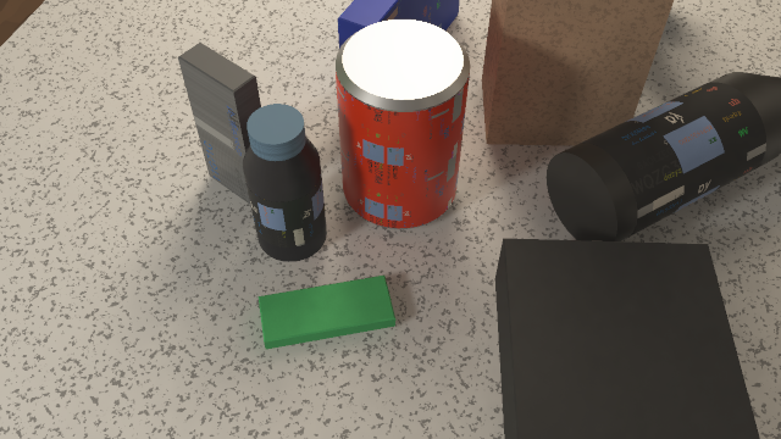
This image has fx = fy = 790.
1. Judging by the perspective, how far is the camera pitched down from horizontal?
52°
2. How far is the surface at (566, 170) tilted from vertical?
0°
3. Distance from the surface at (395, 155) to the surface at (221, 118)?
4.1in
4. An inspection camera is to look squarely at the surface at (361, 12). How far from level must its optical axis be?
90°
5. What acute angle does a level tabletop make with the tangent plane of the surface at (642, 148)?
7°
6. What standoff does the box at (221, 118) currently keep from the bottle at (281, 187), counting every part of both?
0.3in
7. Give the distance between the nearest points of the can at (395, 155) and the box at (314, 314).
1.5in
